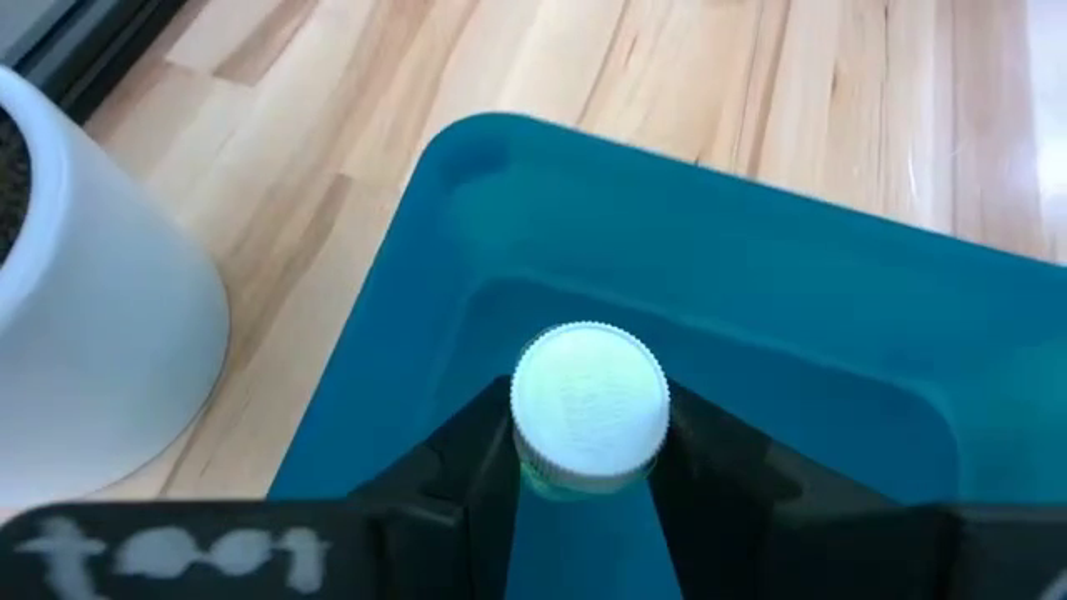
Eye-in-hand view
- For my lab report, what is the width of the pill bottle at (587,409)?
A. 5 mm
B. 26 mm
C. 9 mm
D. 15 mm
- B
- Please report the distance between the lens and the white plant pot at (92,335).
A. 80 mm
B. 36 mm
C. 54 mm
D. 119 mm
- D
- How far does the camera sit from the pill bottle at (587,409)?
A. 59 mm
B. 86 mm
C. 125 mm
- B
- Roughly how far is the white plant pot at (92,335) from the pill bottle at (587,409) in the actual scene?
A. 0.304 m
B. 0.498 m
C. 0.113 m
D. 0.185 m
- C
